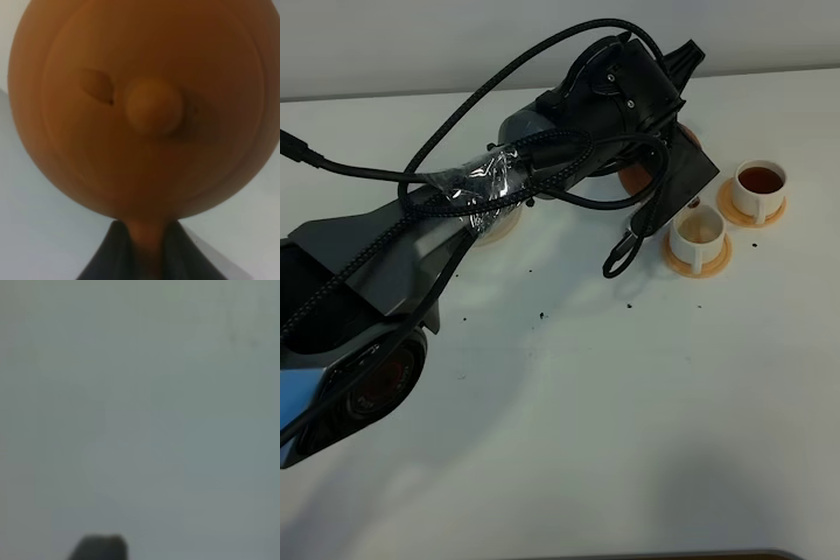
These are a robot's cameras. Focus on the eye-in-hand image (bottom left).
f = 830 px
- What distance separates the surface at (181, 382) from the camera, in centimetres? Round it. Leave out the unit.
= 45
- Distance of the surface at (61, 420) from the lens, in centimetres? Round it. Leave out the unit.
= 45
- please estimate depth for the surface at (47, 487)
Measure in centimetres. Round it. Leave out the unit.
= 43
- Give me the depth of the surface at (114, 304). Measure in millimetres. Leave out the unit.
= 488
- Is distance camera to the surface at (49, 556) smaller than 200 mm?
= no
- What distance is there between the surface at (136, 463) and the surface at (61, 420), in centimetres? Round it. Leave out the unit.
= 5
